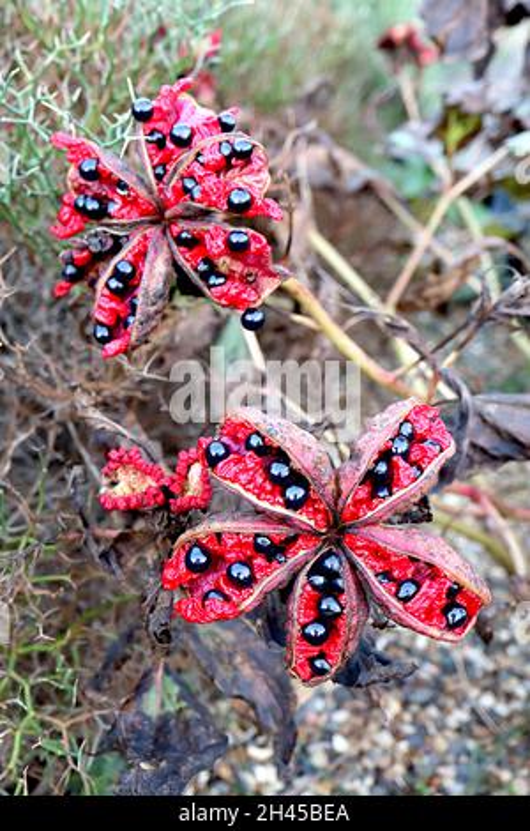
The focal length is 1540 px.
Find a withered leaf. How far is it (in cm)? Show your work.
Location: (249, 676)
Endpoints: (211, 626), (294, 745)
Size in the image = √((294 − 211)² + (745 − 626)²) = 145 px
Physical size ≈ 4.1 cm
Depth = focal length × physical size ÷ size in the image = 1540 × 4.1 ÷ 145 = 43.5 cm
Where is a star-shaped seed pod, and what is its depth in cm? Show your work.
Location: (325, 538)
Endpoints: (188, 531), (484, 584)
Size in the image = √((484 − 188)² + (584 − 531)²) = 301 px
Physical size ≈ 7.4 cm
Depth = focal length × physical size ÷ size in the image = 1540 × 7.4 ÷ 301 = 37.9 cm
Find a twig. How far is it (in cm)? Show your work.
Location: (439, 220)
Endpoints: (387, 306), (500, 147)
Size in the image = √((500 − 387)² + (306 − 147)²) = 195 px
Physical size ≈ 7.1 cm
Depth = focal length × physical size ÷ size in the image = 1540 × 7.1 ÷ 195 = 56.1 cm
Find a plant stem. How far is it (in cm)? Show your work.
Location: (343, 340)
Endpoints: (285, 282), (408, 396)
Size in the image = √((408 − 285)² + (396 − 282)²) = 168 px
Physical size ≈ 5.1 cm
Depth = focal length × physical size ÷ size in the image = 1540 × 5.1 ÷ 168 = 46.7 cm
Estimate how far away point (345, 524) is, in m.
0.377
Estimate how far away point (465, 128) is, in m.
0.578
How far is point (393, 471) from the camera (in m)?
0.379
